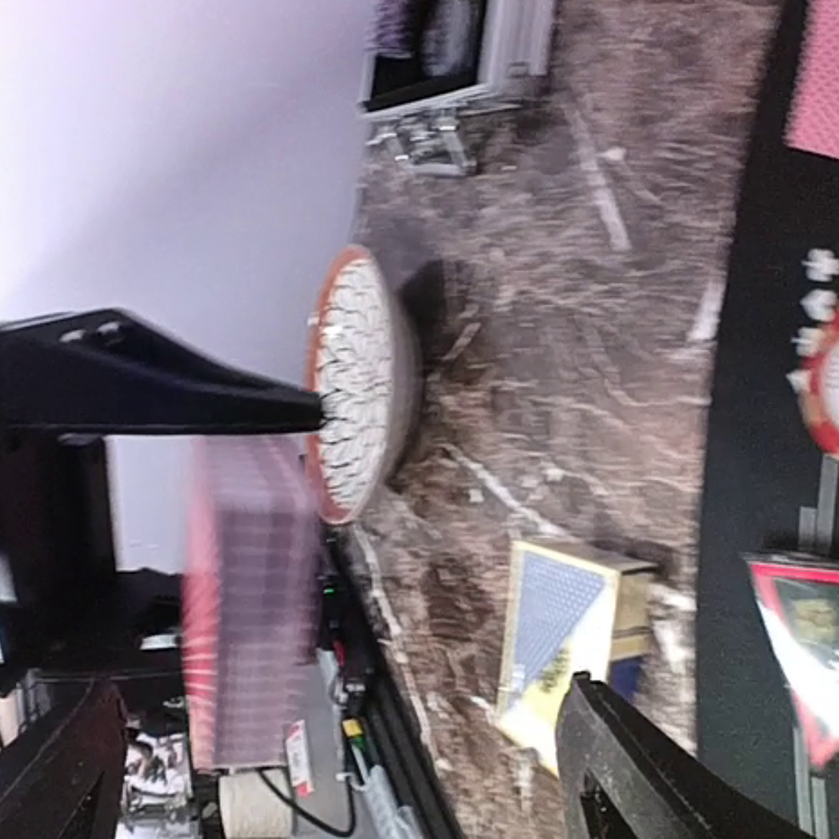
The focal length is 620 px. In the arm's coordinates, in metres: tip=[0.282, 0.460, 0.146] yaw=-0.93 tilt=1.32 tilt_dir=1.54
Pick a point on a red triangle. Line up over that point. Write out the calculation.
Red triangle: pixel (774, 572)
Spot straight below the gripper: (340, 720)
Offset right in the picture ≈ -0.001 m
Offset up in the picture ≈ 0.015 m
Picture right, in the arm's axes = (cos(yaw), sin(yaw)) = (cos(-0.93), sin(-0.93)) = (0.598, -0.802)
Picture up, in the arm's axes = (-sin(yaw), cos(yaw)) = (0.802, 0.598)
Move = offset right · picture right + offset up · picture up = -0.001 · (0.598, -0.802) + 0.015 · (0.802, 0.598) = (0.011, 0.010) m
Target = tip + move = (0.282, 0.460) + (0.011, 0.010) = (0.293, 0.470) m
Length of the move = √(0.011² + 0.010²) = 0.015 m
Lined up before the move (within 0.02 m)? 0.015 < 0.02, so yes
